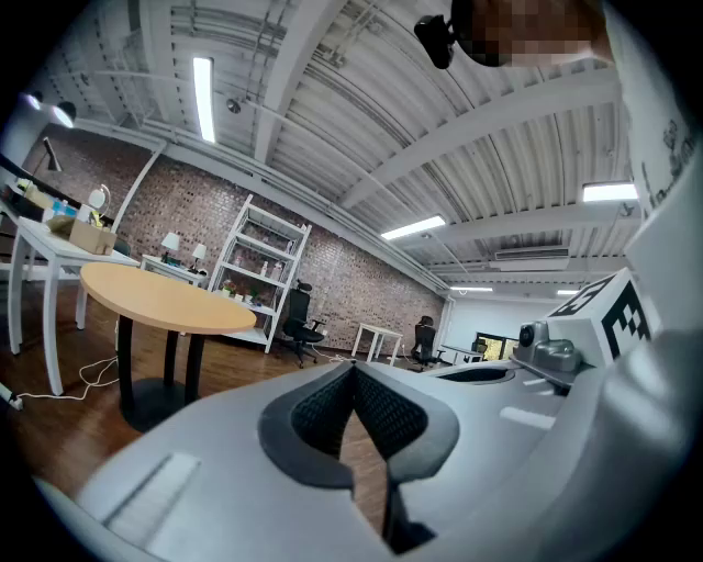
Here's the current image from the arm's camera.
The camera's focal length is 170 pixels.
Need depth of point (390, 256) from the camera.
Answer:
Around 4.20 m
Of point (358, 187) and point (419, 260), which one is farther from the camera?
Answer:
Point (419, 260)
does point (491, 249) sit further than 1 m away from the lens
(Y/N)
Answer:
Y
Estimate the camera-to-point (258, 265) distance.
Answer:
Around 2.62 m
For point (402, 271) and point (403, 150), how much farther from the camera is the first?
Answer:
Around 2.74 m
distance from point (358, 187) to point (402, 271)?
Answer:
Around 2.69 m
